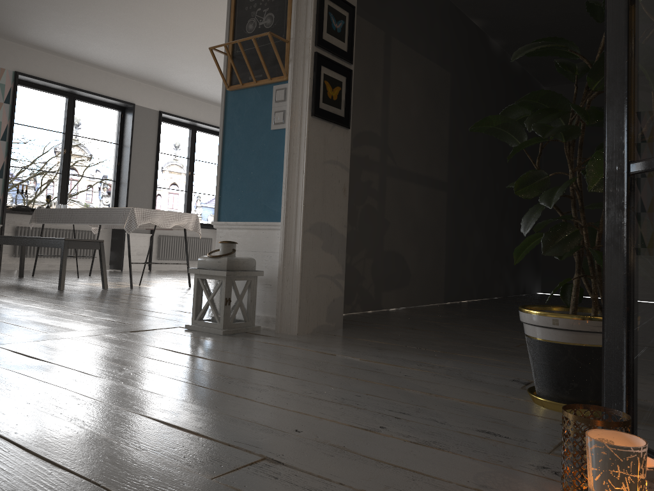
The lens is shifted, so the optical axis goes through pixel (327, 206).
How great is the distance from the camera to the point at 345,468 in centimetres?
117

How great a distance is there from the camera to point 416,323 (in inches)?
147

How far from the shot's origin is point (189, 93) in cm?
956

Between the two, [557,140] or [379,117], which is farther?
[379,117]

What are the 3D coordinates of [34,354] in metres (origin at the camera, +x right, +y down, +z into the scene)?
(-1.12, 0.57, 2.17)

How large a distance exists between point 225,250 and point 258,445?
1827 millimetres

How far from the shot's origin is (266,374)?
201cm

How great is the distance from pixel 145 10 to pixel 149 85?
306cm

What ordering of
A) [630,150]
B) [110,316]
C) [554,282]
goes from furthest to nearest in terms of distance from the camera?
1. [554,282]
2. [110,316]
3. [630,150]

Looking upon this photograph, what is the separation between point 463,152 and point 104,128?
135 ft

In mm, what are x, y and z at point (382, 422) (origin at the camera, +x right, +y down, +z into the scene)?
(146, 572, 1498)

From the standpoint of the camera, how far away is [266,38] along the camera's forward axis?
10.9 feet

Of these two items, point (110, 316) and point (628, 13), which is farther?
point (110, 316)

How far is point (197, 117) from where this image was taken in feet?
32.7

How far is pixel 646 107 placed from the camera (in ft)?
3.96

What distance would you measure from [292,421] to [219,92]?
8464mm

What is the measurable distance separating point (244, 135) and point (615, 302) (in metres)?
2.49

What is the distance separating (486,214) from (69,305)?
4407mm

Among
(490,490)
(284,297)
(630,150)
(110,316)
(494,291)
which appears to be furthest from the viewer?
(494,291)

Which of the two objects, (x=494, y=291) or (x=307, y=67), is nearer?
(x=307, y=67)

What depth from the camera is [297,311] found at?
9.78 ft

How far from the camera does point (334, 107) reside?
10.6 feet

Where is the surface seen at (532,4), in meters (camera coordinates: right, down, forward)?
(2.06, -2.02, 5.64)
